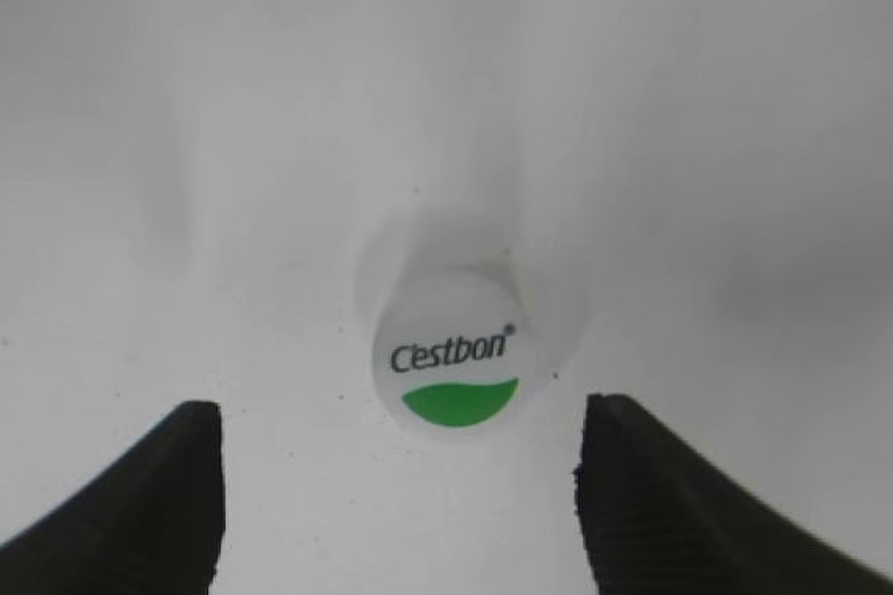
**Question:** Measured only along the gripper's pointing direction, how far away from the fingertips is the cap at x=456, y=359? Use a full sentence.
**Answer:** The forward offset of the cap at x=456, y=359 from the gripper's fingertips along the approach axis is 0.011 m.

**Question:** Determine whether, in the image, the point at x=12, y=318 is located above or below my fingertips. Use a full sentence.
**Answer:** In the image, the point at x=12, y=318 is above the fingertips.

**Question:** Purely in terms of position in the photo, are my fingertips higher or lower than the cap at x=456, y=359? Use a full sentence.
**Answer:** The fingertips are lower in the photo.

